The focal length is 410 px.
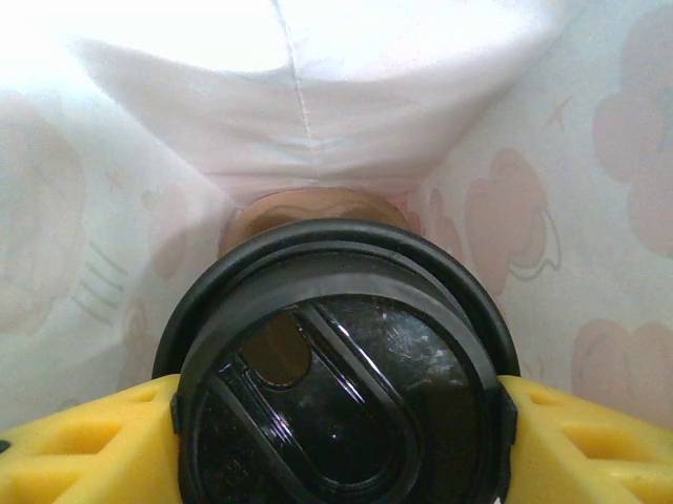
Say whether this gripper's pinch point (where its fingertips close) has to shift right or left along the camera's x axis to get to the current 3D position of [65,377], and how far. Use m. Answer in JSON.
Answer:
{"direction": "left", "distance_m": 0.089}

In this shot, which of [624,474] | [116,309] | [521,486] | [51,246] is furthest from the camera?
[116,309]

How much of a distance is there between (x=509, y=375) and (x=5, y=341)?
0.13m

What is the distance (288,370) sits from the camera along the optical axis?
0.08m

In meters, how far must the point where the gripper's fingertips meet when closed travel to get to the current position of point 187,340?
0.04

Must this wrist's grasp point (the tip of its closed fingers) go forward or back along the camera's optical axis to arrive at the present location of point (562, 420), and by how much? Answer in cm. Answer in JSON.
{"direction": "back", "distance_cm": 2.3}

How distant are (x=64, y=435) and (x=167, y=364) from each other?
0.03m

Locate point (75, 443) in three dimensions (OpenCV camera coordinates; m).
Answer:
(-0.045, 0.033, 0.070)

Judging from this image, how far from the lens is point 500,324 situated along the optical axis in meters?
0.10

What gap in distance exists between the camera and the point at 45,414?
0.12m

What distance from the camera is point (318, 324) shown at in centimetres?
8.0

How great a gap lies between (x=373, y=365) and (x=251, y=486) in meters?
0.03

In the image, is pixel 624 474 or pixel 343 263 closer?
pixel 624 474

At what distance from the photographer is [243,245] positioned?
9.2 centimetres

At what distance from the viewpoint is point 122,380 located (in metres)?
0.16

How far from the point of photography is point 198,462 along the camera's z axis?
79 mm

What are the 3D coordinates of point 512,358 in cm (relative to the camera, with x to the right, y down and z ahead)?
(4.2, 2.6, 9.7)

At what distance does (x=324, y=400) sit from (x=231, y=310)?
26 mm

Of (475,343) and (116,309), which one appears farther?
(116,309)

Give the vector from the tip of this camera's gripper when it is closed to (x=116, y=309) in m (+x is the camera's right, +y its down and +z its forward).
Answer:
(-0.087, -0.012, 0.066)

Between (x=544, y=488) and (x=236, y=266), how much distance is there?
7.2cm

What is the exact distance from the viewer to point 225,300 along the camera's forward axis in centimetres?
8.6

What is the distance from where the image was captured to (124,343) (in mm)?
163

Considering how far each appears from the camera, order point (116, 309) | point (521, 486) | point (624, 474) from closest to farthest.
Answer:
1. point (624, 474)
2. point (521, 486)
3. point (116, 309)

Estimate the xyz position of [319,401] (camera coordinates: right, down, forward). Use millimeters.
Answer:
(-4, 31, 83)

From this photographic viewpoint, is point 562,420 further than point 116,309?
No
